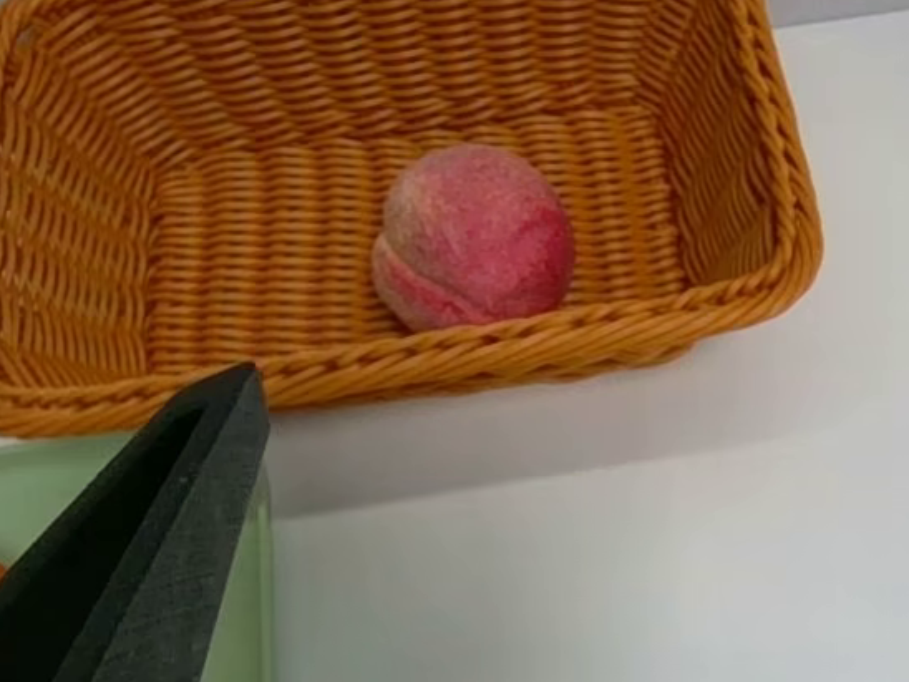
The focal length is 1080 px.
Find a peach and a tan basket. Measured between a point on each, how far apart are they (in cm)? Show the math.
Peach: at (475, 248), depth: about 36.9 cm
Tan basket: at (216, 93), depth: about 45.5 cm
Difference across the image: about 14.4 cm
Depth difference = 45.5 - 36.9 = 8.6 cm
Straight-line distance = sqrt(difference across the image^2 + depth difference^2) = sqrt(14.4^2 + 8.6^2) = 16.8 cm
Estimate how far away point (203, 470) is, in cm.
9.7
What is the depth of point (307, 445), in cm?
43.3
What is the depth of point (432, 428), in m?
0.434
